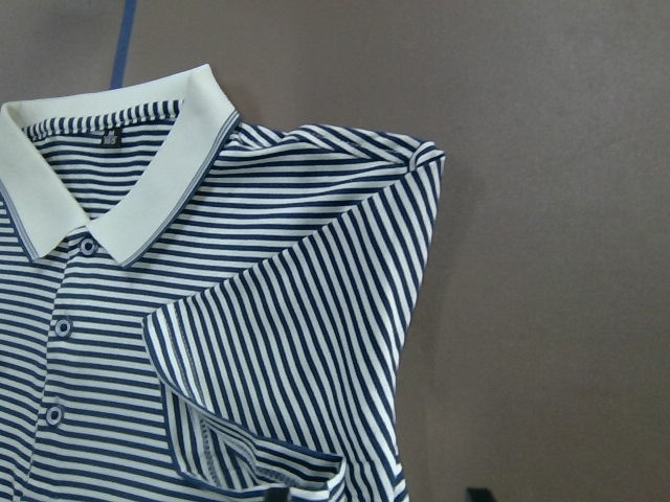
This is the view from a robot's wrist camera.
Prompt: How distant is the spot at (128, 437) from the sleeve hem located at (199, 440)? Tell me briefly.
Response: Roughly 0.047 meters.

Prompt: How distant is the spot at (172, 25) from the spot at (432, 31)? Tell me briefly.
Response: Roughly 0.176 meters.

Prompt: How distant is the spot at (259, 147) from the spot at (438, 111)? Tell me briefly.
Response: Roughly 0.099 meters.

Prompt: How distant is the spot at (175, 427) from the spot at (216, 46)? Tell me briefly.
Response: Roughly 0.228 meters.

Prompt: The sleeve hem located at (199, 440) — depth? Tell me briefly.
Response: Its depth is about 0.242 meters.

Prompt: The spot at (259, 147) or the spot at (172, 25): which one is nearer the camera? Tell me briefly.
Response: The nearer one is the spot at (259, 147).

Prompt: I want to know how far the spot at (216, 46) is from the camera. Tell me briefly.
Response: Approximately 0.308 meters.

Prompt: what is distance of the spot at (438, 111) to the camera
Tell me briefly.
Response: Estimated at 0.252 meters.

